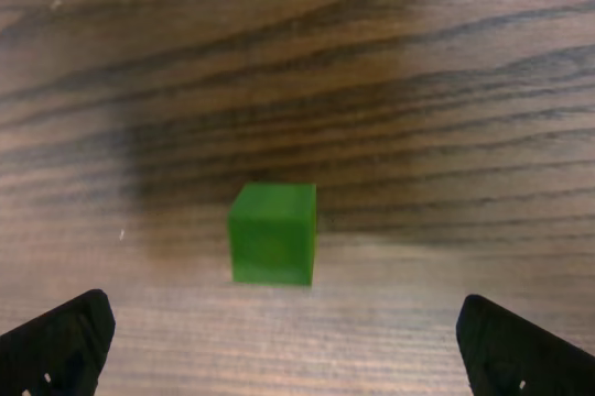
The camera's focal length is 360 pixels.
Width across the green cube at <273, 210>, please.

2.6 centimetres

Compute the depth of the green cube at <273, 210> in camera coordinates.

11.2 centimetres

